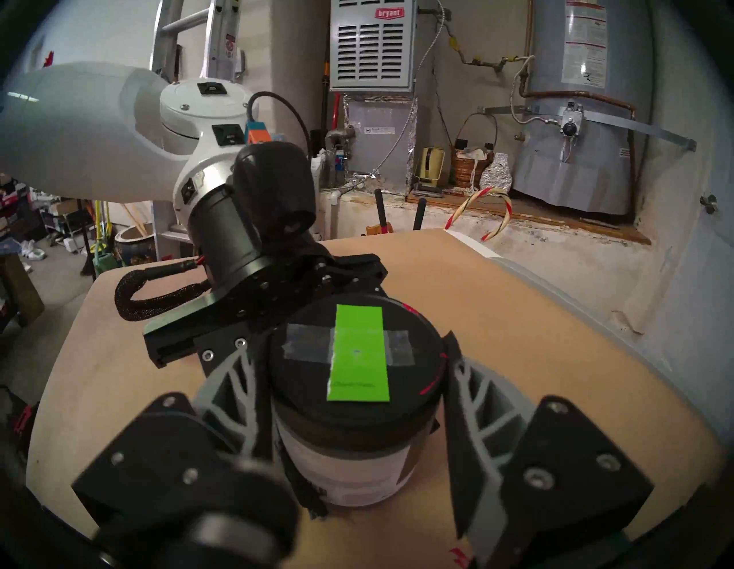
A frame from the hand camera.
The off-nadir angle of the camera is 57 deg.
